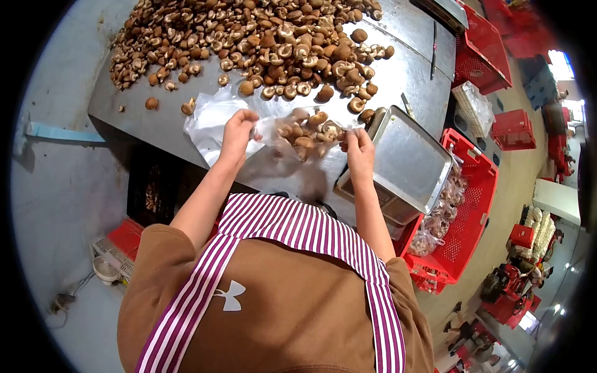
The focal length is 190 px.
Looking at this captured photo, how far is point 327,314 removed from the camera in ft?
0.55

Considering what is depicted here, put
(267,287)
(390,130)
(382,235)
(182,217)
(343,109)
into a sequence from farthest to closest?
(343,109)
(390,130)
(382,235)
(182,217)
(267,287)

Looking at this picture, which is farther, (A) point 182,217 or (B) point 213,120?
(B) point 213,120

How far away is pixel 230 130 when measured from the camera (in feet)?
1.16

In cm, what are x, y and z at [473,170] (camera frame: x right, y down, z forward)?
(94.1, -8.3, 73.3)

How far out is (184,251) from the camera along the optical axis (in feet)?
0.83

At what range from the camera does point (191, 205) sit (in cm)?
32.9

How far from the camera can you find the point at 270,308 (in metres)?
0.17

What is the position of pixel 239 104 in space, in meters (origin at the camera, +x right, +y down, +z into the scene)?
(-0.198, -0.255, 0.537)

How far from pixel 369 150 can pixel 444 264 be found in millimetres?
800

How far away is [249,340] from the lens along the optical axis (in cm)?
12.6

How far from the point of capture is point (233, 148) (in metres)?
0.34

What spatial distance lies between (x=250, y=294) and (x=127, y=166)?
63.95 inches

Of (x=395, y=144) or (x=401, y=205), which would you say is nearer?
(x=395, y=144)

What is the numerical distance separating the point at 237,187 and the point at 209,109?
0.894 ft

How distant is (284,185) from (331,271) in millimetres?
432

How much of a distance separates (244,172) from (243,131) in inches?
10.28

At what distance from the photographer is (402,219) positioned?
2.075 feet

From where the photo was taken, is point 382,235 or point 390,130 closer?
point 382,235

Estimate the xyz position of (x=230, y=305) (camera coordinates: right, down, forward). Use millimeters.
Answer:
(-75, 123, 158)

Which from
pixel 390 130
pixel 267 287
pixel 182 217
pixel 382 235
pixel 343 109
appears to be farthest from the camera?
pixel 343 109

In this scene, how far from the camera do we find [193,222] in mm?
324

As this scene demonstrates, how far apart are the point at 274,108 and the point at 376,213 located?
0.44m
